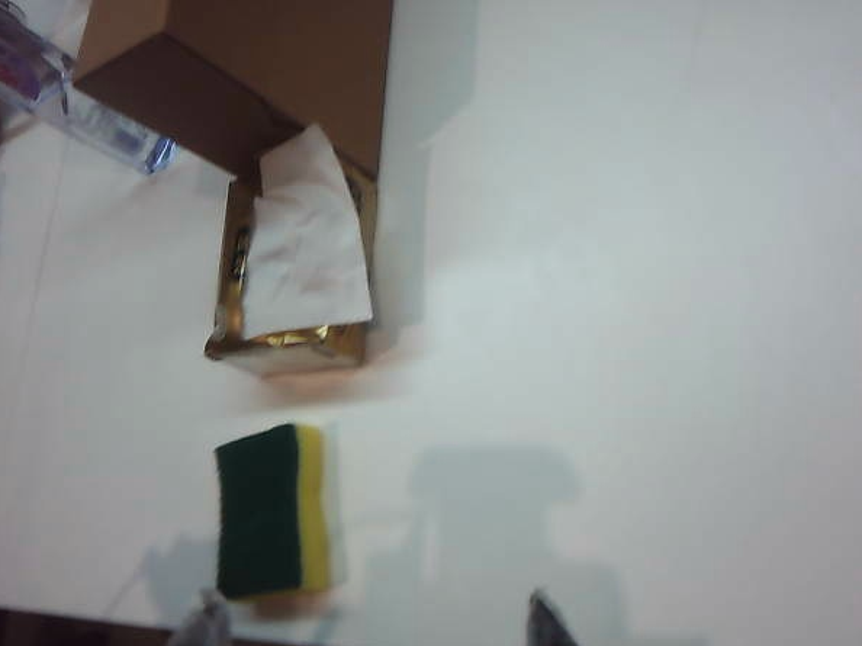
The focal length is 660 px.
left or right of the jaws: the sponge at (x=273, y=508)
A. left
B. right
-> A.
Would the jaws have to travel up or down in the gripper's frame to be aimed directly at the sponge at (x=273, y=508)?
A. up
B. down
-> B.
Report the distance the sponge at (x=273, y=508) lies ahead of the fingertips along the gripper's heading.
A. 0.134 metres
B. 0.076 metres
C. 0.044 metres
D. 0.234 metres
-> D.
